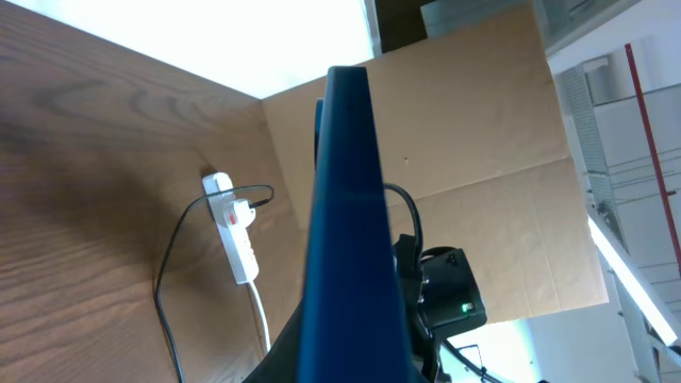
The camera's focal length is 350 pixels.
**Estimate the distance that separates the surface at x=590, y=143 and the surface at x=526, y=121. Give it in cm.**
About 270 cm apart.

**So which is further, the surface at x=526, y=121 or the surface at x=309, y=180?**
the surface at x=309, y=180

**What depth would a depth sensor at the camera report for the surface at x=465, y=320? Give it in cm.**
The surface at x=465, y=320 sits about 29 cm away.

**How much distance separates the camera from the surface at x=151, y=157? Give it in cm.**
About 51 cm.

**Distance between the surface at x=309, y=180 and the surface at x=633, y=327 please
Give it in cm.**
I'd say 370 cm.

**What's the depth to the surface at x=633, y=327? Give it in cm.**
314 cm, roughly.

